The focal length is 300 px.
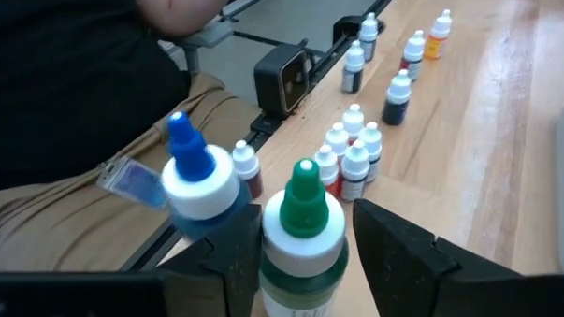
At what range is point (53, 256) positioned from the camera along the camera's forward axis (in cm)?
42.5

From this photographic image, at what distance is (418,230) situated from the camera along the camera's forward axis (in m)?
0.079

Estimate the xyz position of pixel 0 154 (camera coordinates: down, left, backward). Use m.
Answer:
(-0.005, 0.408, -0.433)

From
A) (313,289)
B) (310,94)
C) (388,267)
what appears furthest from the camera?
(310,94)

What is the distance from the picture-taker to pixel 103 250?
1.445 feet

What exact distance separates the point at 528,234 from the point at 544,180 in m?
0.052

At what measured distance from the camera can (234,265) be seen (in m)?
0.066

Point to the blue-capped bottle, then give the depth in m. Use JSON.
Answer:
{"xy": [198, 180], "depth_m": 0.109}

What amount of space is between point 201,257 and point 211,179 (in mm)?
49

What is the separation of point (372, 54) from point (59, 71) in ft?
1.431

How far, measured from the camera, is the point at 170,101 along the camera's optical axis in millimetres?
574

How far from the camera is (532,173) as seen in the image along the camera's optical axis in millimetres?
221

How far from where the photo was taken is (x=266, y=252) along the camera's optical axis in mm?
102

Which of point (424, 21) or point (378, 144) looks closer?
point (378, 144)

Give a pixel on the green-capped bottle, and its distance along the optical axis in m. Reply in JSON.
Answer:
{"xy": [300, 237], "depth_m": 0.094}

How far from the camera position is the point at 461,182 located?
219 millimetres

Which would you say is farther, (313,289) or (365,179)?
(365,179)

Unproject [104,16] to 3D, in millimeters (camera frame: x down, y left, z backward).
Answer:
(-229, 287, -483)

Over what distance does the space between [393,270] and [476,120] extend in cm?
24.0
